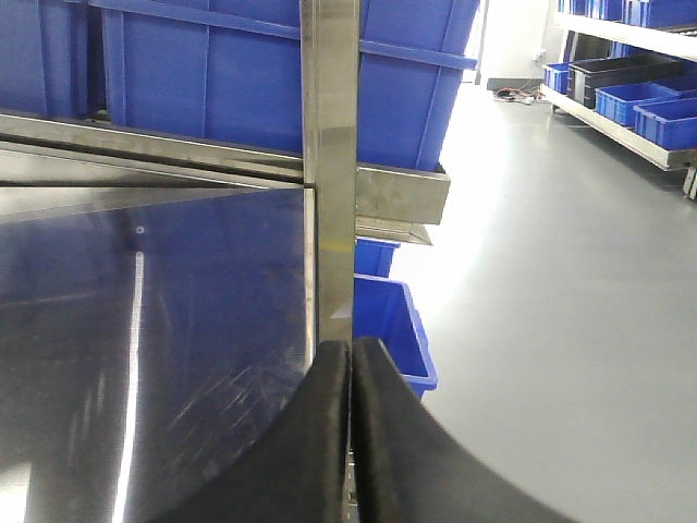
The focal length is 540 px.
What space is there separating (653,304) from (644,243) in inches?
20.98

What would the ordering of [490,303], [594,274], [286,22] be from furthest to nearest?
[594,274] → [490,303] → [286,22]

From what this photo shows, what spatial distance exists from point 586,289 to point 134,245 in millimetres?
1875

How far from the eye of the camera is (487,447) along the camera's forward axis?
133.9 cm

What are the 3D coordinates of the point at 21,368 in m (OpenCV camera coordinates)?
(-0.209, 0.080, 0.347)

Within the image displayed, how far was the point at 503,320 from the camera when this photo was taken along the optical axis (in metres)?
1.837

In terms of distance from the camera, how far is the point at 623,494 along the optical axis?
3.994 ft

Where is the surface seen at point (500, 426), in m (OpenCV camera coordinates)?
(0.393, 0.476, 1.405)

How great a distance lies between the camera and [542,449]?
133.3 centimetres

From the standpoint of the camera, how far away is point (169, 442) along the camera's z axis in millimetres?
296

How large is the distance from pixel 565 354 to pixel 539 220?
1.057 metres

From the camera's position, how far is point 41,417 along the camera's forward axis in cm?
31.0

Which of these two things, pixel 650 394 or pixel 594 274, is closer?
pixel 650 394

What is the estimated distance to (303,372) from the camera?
356 millimetres

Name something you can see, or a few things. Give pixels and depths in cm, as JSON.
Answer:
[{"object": "smaller blue bin", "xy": [387, 316], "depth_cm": 133.6}]

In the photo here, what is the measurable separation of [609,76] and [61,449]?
4060 millimetres

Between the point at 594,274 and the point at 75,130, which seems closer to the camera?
the point at 75,130

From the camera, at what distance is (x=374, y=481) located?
2.87 inches
